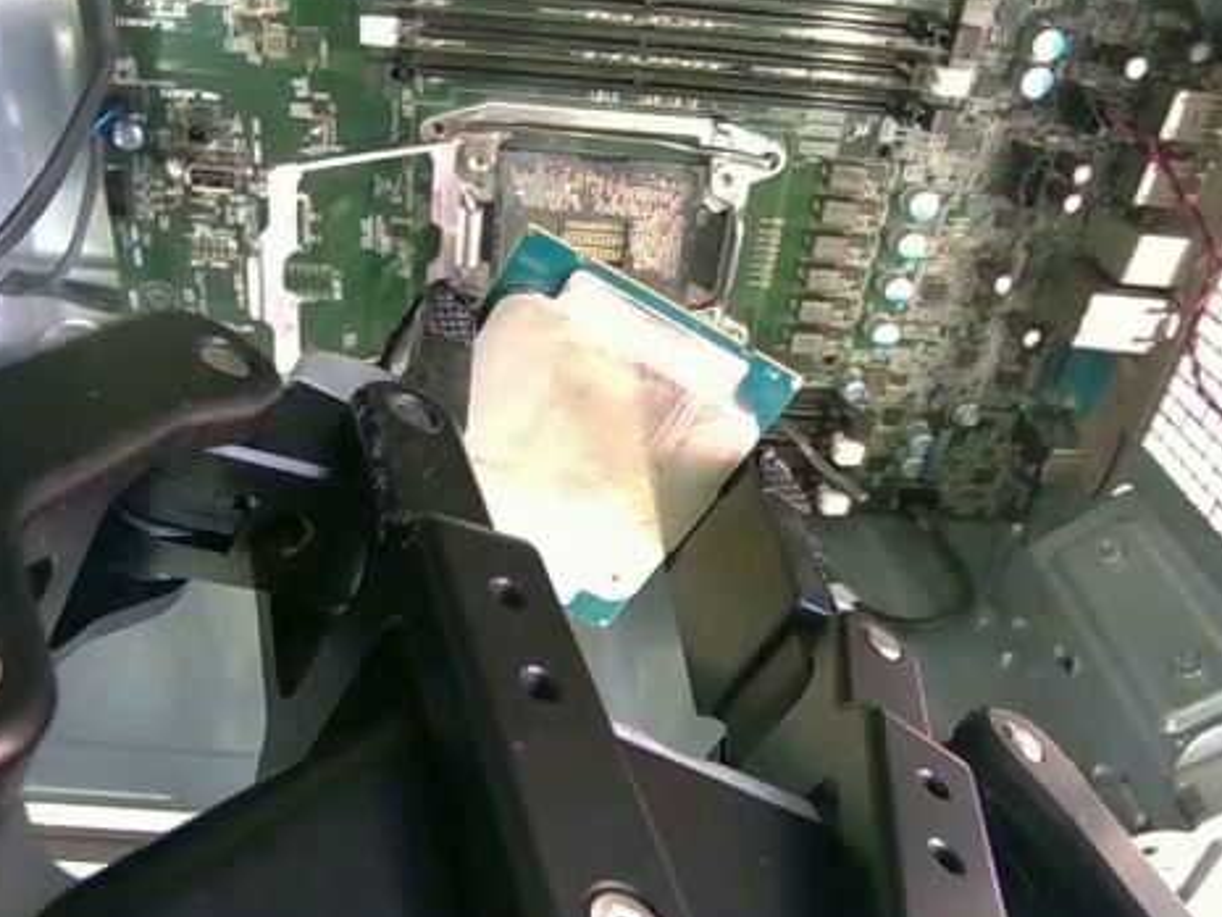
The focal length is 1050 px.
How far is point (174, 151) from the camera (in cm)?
29.0
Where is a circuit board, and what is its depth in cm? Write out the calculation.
Pixel: (810, 95)
Opposite edges: (109, 187), (1123, 187)
Apparent size = 1123 - 109 = 1014 px
Actual size ≈ 28.9 cm
Depth = focal length × actual size / apparent size = 1050 × 28.9 / 1014 = 29.9 cm
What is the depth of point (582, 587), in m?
0.160
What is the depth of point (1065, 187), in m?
0.289
